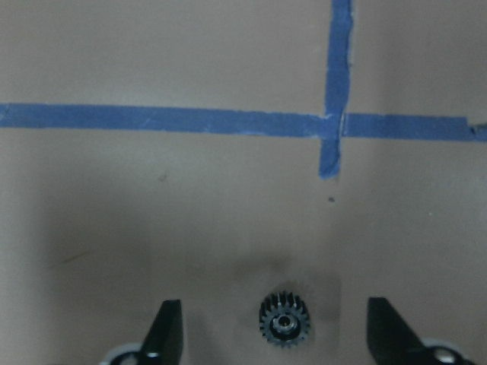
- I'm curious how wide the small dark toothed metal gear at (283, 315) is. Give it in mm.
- About 22 mm
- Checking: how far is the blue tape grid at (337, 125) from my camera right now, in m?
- About 0.147 m
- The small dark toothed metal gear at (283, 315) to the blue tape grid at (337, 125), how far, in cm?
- About 8.5 cm
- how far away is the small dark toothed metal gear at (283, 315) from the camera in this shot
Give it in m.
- About 0.154 m
